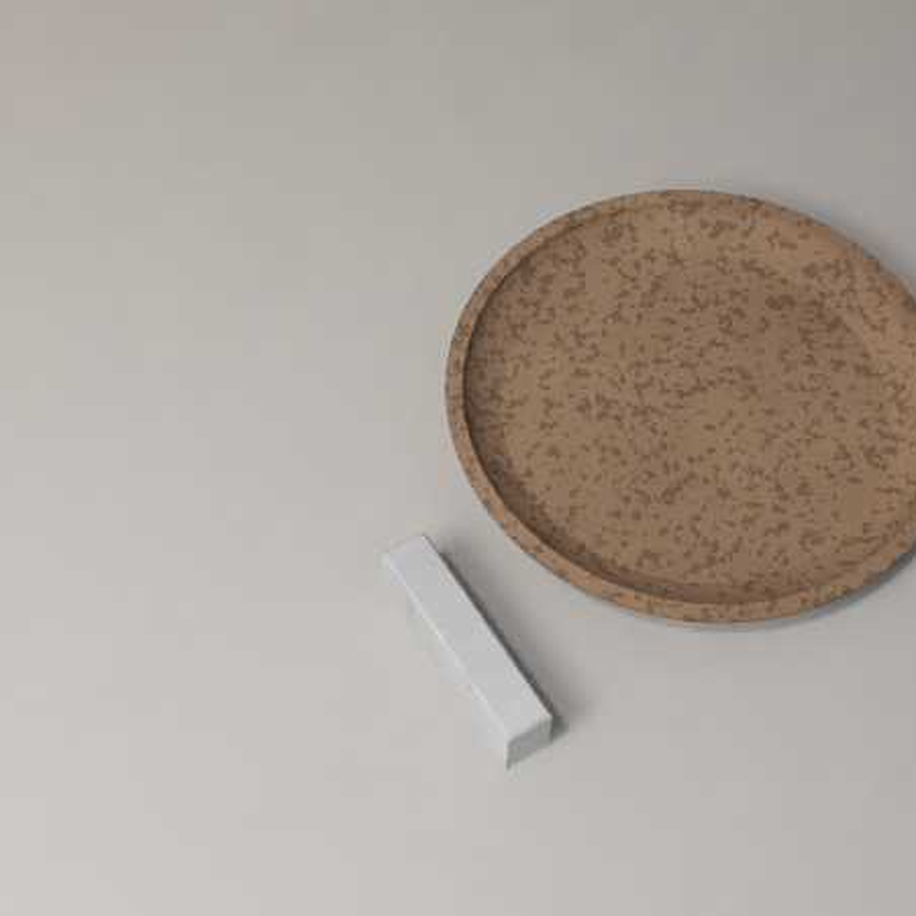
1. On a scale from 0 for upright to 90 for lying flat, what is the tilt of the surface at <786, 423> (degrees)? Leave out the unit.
90
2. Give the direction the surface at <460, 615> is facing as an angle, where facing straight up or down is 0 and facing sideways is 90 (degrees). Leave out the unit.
0
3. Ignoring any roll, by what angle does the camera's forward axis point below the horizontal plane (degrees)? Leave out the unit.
59
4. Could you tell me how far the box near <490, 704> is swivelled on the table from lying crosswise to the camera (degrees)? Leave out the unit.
58
